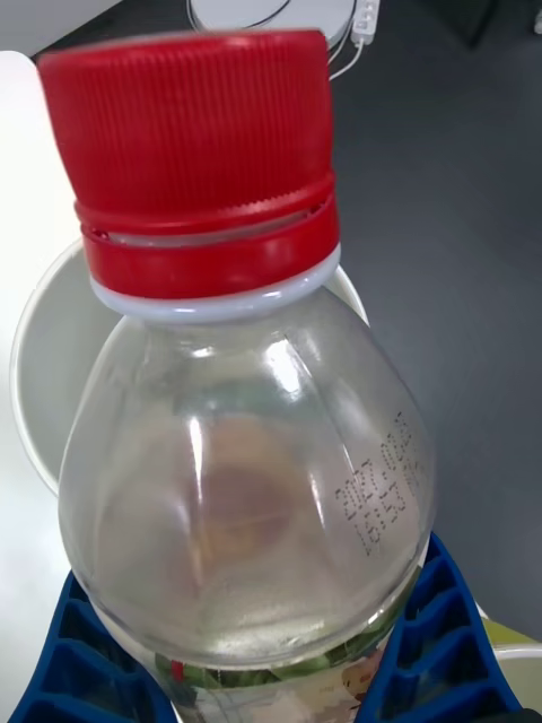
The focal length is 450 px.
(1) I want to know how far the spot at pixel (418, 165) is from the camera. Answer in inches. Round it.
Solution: 54 inches.
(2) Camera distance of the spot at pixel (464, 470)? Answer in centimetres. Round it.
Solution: 115 centimetres.
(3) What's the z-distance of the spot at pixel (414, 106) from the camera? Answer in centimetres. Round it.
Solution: 144 centimetres.
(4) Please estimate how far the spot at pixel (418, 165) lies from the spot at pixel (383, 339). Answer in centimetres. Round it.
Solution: 59 centimetres.
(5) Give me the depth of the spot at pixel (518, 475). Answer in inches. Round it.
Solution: 45 inches.
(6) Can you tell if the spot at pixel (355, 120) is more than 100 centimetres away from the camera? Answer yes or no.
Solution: Yes.
